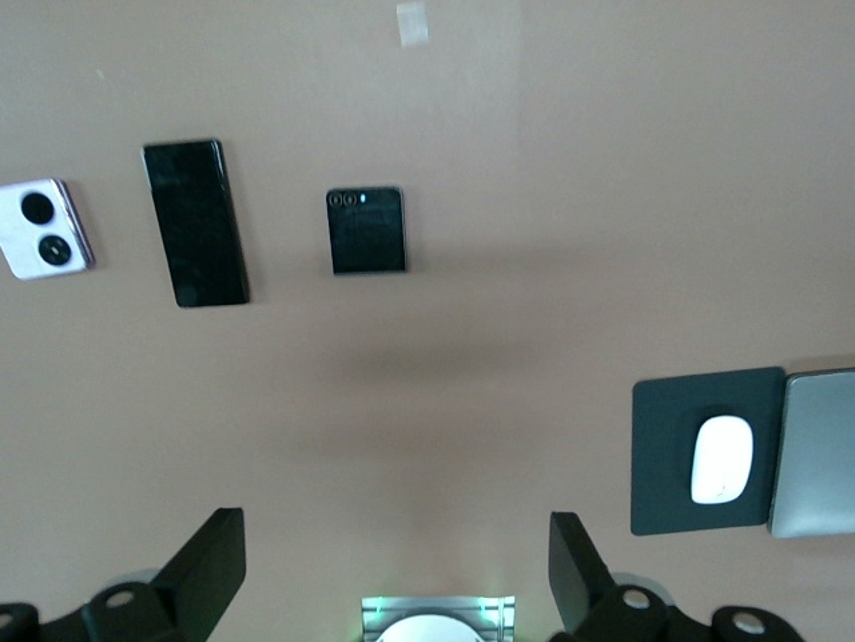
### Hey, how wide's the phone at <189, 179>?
The width of the phone at <189, 179> is 74 millimetres.

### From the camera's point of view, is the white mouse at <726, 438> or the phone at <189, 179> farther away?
In terms of distance to the camera, between the phone at <189, 179> and the white mouse at <726, 438> the larger belongs to the white mouse.

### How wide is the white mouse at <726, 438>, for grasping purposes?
The real width of the white mouse at <726, 438> is roughly 63 millimetres.

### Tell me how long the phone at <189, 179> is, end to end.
The span of the phone at <189, 179> along its longest direction is 155 millimetres.

